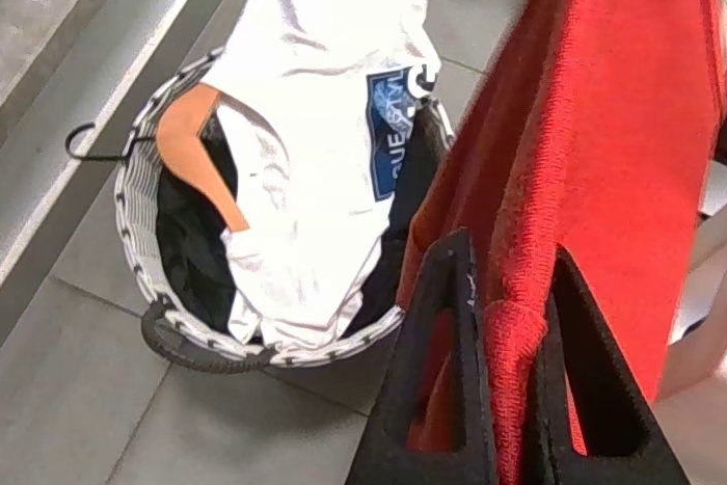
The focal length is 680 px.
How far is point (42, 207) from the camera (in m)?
0.960
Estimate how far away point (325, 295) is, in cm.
73.0
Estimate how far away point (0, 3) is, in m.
0.839
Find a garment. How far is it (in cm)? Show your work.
Location: (322, 72)
Endpoints: (219, 114), (398, 171)
Size in the image = √((398 - 219)² + (171 - 114)²) = 188 px
Real size ≈ 20.4 cm
Depth = focal length × real size / size in the image = 680 × 20.4 / 188 = 73.8 cm
